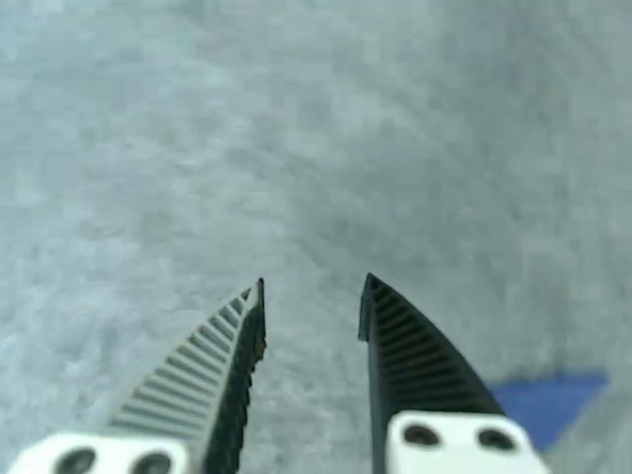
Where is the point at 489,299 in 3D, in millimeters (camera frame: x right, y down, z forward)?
(67, 24, 172)

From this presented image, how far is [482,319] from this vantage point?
174 millimetres

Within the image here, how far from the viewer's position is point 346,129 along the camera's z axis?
150 mm

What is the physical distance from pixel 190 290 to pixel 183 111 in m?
0.062

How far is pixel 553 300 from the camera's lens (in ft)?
0.576

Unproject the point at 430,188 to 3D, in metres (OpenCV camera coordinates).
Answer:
(0.041, -0.018, 0.158)

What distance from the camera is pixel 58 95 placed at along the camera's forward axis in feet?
0.460

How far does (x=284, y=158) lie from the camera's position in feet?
0.494

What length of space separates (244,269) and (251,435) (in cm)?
7.0

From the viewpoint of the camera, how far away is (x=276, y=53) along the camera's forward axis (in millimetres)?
142

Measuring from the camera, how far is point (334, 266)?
163 mm

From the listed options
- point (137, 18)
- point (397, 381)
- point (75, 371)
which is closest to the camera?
point (397, 381)

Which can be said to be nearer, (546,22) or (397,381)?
(397,381)

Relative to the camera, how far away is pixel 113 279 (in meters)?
0.158

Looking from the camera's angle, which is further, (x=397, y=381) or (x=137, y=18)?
(x=137, y=18)

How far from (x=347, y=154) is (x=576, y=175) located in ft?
0.280

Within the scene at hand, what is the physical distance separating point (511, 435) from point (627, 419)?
0.165 meters

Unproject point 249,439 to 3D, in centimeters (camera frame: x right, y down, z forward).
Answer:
(-2.6, 8.1, 17.9)

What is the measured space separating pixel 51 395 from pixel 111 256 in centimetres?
6.1

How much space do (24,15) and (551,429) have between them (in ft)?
0.769

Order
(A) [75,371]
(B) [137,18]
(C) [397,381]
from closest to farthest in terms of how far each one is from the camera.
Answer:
(C) [397,381], (B) [137,18], (A) [75,371]

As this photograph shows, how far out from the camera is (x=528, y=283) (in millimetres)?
172
